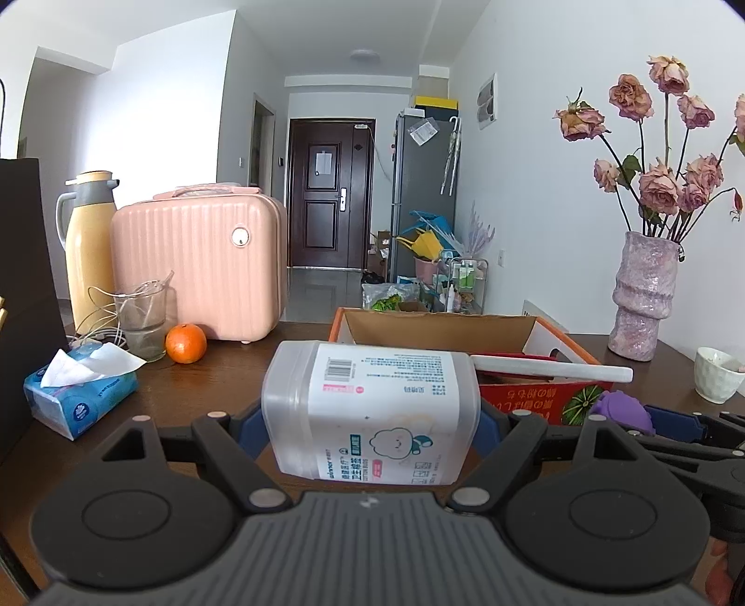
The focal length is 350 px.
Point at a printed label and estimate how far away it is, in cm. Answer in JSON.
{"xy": [384, 409], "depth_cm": 11.6}
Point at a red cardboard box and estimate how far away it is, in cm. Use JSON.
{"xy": [562, 400], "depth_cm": 32.6}
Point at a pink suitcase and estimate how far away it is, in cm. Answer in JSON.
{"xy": [221, 238], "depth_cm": 47.6}
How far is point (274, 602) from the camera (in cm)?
3.3
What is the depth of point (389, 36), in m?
2.612
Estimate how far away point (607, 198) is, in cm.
90.6
